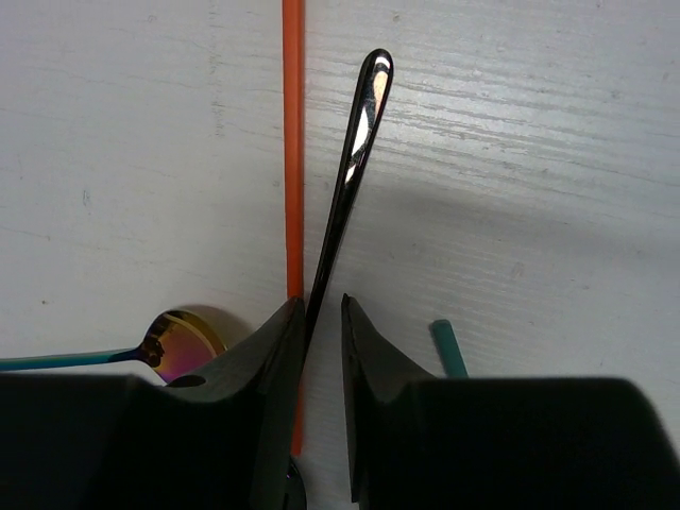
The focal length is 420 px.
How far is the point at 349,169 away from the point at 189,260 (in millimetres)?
71

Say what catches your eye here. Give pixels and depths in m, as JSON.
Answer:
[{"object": "red chopstick", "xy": [291, 138], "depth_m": 0.145}, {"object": "black spoon", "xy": [350, 159], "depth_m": 0.144}, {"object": "teal chopstick", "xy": [446, 346], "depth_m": 0.150}]

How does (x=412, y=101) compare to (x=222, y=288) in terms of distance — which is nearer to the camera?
(x=412, y=101)

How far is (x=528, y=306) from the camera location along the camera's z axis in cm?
14.5

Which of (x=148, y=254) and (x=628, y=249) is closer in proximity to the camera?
(x=628, y=249)

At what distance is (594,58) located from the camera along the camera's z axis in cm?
12.8

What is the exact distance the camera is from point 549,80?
0.131 meters

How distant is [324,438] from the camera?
0.547ft

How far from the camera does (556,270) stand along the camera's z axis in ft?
0.464

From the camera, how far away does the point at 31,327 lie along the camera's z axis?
17.9 centimetres

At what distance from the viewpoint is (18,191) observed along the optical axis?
0.550 feet

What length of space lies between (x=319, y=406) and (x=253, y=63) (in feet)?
0.426

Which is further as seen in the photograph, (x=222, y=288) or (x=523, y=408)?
(x=222, y=288)

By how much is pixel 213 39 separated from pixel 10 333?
0.503 ft

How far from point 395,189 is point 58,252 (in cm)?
13.9

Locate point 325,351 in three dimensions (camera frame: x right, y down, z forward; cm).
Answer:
(-0.6, 3.4, 16.0)

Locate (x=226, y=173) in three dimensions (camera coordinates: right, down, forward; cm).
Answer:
(-4.2, -3.2, 15.3)

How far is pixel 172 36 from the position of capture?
14.6 cm
